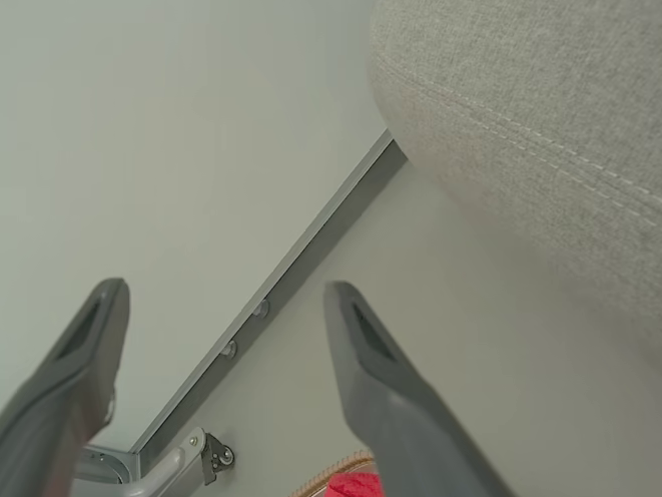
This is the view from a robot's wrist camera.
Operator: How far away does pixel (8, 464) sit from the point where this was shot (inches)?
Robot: Looks like 2.3 in.
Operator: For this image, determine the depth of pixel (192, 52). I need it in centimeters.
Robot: About 56.2 cm from the camera.
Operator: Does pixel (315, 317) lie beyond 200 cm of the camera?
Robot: nope
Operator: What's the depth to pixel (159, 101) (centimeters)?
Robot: The depth is 57.5 cm.
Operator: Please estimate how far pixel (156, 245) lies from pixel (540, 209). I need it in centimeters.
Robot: I get 54.8 cm.
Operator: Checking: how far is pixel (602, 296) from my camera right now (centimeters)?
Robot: Depth: 23.6 cm.
